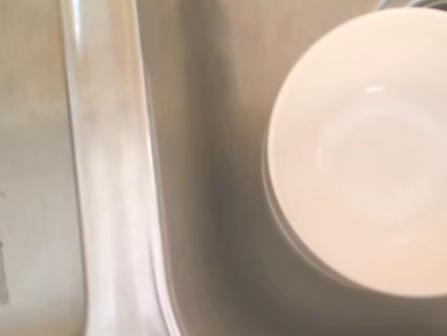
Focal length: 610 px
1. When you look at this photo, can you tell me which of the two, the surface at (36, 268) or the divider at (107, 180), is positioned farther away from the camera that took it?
the surface at (36, 268)
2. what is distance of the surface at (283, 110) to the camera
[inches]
~12.4 inches
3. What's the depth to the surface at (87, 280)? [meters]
~0.218 meters
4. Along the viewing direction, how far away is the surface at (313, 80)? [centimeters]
~32.2 centimeters
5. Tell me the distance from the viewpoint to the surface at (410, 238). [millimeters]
~319 millimeters
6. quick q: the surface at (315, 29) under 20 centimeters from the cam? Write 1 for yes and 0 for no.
0
